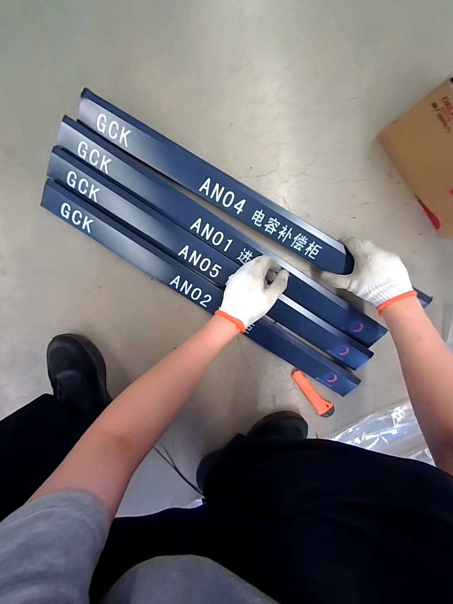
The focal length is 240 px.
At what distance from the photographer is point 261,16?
0.475m

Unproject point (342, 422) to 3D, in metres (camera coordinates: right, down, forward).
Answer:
(0.296, 0.308, 0.617)

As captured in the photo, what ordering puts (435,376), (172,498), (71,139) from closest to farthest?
1. (435,376)
2. (71,139)
3. (172,498)

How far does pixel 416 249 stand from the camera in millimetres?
545

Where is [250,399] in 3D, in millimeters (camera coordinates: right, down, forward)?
(60, 242, 601)

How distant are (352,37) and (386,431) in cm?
88.2

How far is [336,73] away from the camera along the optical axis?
48.9 cm

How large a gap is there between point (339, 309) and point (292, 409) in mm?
275

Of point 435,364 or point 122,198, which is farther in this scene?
point 122,198

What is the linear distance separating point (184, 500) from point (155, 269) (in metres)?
0.624

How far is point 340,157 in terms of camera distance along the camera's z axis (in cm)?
51.5

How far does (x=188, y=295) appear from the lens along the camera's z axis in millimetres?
529

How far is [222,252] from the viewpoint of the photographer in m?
0.515

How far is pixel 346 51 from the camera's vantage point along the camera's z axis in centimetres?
48.0

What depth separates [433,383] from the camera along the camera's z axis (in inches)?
14.54

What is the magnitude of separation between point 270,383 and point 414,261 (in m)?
0.436

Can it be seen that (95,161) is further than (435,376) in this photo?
Yes

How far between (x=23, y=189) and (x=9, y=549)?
1.961 ft

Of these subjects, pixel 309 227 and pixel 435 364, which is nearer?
pixel 435 364

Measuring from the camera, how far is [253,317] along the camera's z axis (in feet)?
1.442

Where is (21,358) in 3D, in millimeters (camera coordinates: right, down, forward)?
(-487, 133, 575)

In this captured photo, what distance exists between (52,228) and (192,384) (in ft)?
1.459

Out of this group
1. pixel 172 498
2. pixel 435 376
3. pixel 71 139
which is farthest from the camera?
pixel 172 498
